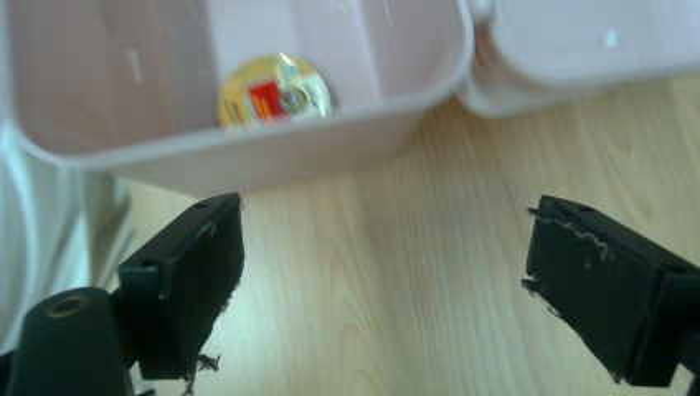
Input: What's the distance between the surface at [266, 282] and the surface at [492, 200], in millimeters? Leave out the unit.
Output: 163
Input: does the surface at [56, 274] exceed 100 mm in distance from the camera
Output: Yes
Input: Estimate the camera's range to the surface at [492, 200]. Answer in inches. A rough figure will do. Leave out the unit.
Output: 10
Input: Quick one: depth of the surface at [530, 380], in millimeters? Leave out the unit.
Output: 235
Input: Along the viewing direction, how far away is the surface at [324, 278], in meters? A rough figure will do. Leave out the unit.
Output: 0.24
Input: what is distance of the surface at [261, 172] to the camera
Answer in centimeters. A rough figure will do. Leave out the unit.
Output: 19
